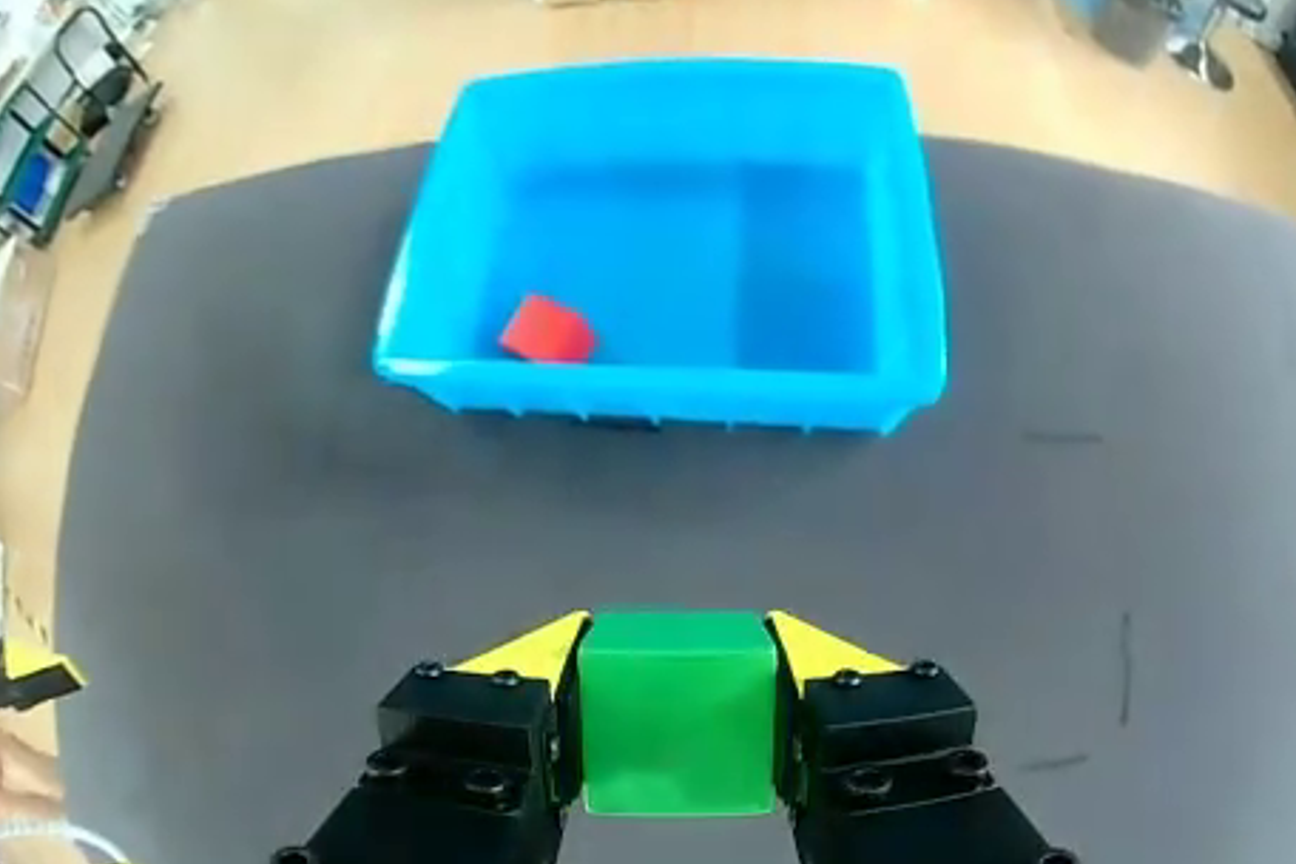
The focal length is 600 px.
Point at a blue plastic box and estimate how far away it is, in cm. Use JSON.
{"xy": [660, 379], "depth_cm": 21.4}
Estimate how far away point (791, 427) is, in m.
0.273
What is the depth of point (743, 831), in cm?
21.9
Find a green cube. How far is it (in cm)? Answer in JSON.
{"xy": [677, 726], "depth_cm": 9.1}
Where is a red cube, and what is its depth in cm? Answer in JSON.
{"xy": [547, 333], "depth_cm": 26.6}
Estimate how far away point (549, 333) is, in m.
0.266
